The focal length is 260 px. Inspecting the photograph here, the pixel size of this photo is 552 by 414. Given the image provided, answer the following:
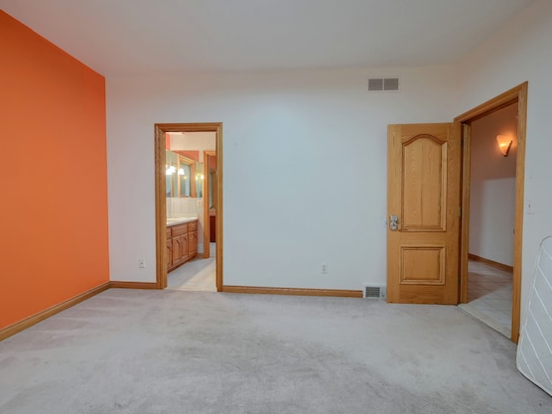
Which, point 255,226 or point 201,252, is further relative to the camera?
point 201,252

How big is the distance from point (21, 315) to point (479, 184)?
699cm

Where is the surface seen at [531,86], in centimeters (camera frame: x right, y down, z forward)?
(202, -95, 215)

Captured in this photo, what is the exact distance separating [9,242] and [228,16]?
2.76 m

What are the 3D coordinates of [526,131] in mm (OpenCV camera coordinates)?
(2021, -612, 2199)

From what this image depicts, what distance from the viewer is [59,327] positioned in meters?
2.36

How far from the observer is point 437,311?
2.92 m

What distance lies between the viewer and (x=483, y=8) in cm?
221

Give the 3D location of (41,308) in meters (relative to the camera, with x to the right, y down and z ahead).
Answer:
(-2.33, 1.00, 2.48)

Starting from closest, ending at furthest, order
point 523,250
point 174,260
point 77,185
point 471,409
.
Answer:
point 471,409
point 523,250
point 77,185
point 174,260

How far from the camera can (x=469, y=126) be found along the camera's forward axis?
3.10 metres

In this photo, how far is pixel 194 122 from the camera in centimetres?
332

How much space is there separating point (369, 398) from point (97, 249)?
3327mm

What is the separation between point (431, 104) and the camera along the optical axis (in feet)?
10.5

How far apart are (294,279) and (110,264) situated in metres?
2.47

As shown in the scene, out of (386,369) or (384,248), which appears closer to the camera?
(386,369)

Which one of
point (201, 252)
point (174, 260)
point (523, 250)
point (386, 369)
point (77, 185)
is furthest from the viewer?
point (201, 252)

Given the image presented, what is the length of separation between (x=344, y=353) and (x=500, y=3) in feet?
10.00

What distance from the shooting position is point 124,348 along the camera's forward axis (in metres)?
2.05

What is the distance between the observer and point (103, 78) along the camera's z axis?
3.31 m

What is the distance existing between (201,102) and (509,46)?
3.16 m

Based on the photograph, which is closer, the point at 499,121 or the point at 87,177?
the point at 87,177

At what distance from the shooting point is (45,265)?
99.4 inches
